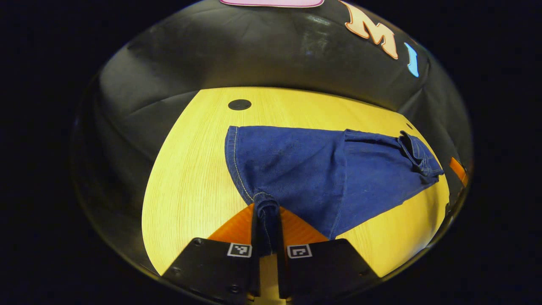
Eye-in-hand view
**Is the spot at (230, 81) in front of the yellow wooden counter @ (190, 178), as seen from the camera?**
no

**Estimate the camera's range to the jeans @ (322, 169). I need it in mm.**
178 mm

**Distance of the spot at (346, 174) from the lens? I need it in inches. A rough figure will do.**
7 in

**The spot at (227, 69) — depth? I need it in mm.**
303 mm

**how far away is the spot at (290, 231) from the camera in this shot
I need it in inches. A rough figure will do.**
3 in

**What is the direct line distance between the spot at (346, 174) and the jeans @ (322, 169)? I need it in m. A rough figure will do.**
0.04 m

